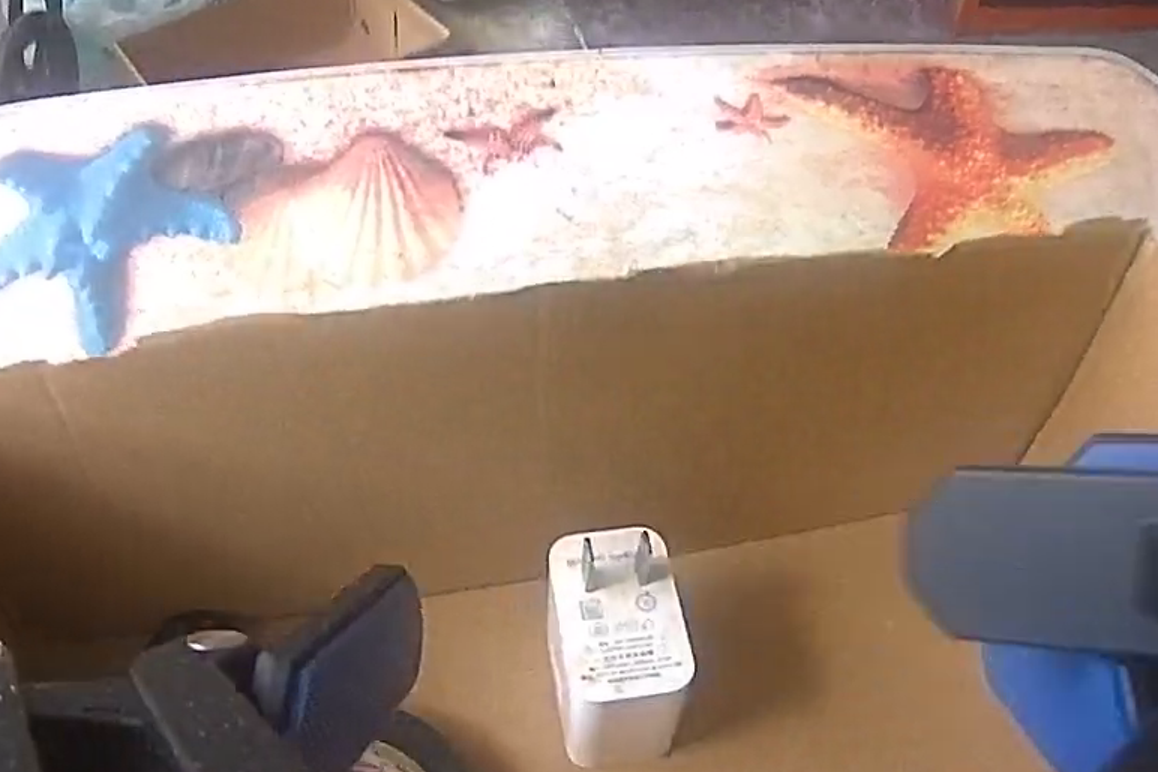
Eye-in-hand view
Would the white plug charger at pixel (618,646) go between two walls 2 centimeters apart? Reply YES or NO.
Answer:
NO.
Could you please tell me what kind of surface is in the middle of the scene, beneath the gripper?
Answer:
The inside of a cardboard box
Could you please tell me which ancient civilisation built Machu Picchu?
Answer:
The Inca
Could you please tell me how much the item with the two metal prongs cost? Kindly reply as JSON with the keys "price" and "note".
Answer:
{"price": null, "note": "The price can't be told from the photo."}
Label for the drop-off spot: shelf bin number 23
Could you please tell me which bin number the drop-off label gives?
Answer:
Bin number 23
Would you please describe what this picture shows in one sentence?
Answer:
A white plug charger stands with its prongs up inside a cardboard box, with gripper parts on either side and a seashell and starfish print behind it.
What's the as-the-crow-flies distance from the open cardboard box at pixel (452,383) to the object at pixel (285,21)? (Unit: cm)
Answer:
107.8 centimeters.
